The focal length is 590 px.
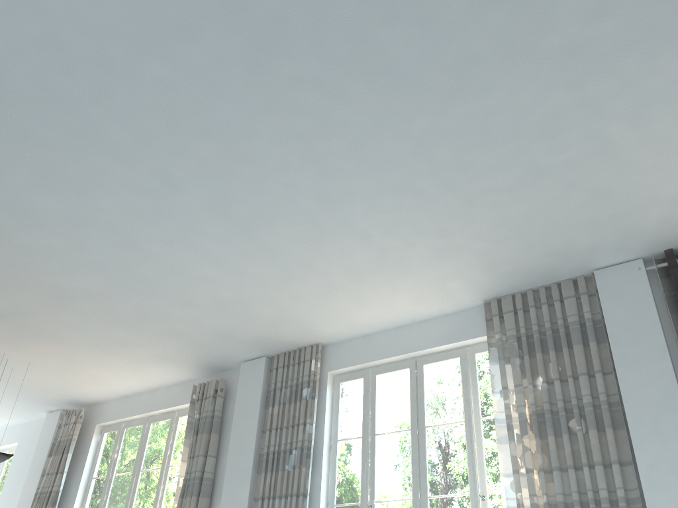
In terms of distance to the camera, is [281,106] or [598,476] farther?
[598,476]

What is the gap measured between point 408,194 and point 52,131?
7.91ft

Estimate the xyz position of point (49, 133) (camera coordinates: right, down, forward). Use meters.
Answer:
(-1.89, -0.83, 3.83)

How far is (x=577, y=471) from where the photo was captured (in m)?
4.29

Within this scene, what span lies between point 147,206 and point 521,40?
9.39ft

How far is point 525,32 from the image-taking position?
3047mm

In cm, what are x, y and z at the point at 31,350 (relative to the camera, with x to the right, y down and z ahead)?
(-360, 105, 687)

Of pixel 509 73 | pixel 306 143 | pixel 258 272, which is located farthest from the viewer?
pixel 258 272

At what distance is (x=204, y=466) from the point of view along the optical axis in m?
6.37

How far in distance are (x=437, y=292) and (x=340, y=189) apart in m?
1.65

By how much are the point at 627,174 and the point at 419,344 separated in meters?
2.52

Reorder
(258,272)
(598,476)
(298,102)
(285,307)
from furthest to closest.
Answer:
(285,307) > (258,272) > (598,476) > (298,102)

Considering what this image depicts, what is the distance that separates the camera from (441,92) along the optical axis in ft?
11.2

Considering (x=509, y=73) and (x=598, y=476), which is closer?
(x=509, y=73)

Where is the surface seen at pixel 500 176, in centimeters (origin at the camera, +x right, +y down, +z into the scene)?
(109, -58, 398)

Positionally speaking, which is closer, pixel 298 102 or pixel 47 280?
pixel 298 102

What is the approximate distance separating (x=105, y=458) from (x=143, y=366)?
1.72 metres

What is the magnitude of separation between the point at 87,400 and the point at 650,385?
281 inches

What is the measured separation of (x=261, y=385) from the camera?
21.2ft

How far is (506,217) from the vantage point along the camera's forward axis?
4.35 metres

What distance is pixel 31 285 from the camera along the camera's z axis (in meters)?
5.55

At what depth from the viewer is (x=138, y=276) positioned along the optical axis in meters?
5.32

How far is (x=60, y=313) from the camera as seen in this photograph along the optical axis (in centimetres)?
601
